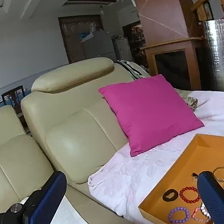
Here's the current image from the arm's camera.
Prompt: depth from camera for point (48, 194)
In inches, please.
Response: ~3.4 inches

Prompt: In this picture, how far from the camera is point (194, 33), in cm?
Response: ~106.7 centimeters

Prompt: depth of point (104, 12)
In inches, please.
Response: ~194.8 inches

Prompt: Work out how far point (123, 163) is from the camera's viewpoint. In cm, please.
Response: ~66.4 centimeters

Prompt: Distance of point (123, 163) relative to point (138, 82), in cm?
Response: ~41.0 centimeters

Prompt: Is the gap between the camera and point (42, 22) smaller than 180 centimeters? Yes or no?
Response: No

